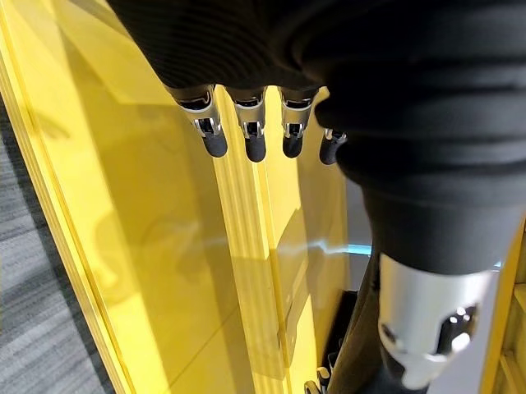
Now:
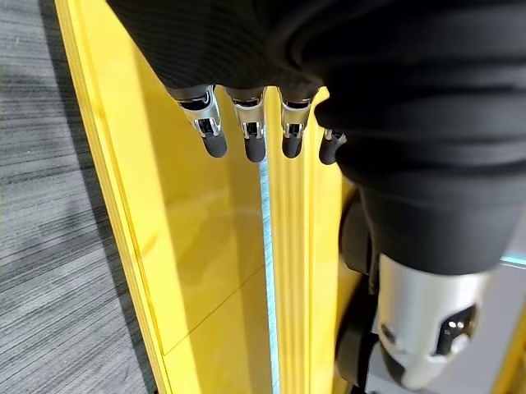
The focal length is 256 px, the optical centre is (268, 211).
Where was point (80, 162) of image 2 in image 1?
[35, 222]
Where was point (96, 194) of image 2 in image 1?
[55, 252]
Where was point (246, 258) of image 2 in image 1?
[224, 292]
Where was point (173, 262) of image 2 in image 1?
[143, 314]
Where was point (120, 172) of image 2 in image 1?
[76, 232]
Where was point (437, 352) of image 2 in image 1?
on the gripper
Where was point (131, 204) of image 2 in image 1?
[92, 263]
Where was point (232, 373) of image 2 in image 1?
out of view
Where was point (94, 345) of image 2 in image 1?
out of view
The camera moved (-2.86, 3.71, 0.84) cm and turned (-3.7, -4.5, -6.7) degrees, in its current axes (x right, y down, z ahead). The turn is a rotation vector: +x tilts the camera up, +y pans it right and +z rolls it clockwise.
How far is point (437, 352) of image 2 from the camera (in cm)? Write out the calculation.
In image 1: it moves with the camera, so can't triangulate
Depth by eye ≈ 7.3 cm
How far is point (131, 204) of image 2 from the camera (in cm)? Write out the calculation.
In image 1: (92, 263)
Lens distortion: small
With the camera's turn undone = (92, 263) rotated by (3.7, 4.5, 6.7) degrees = (118, 225)
Disparity in y = 225 - 204 = 21 px
Pixels from centre = 225 - 211 = 14 px
Depth = (focal length * move down - pixels from centre * move ahead) / disparity = (256 * 3.71 - 14 * 0.84) / 21 = (949.76 - 11.76) / 21 = 938 / 21 = 44.7 cm
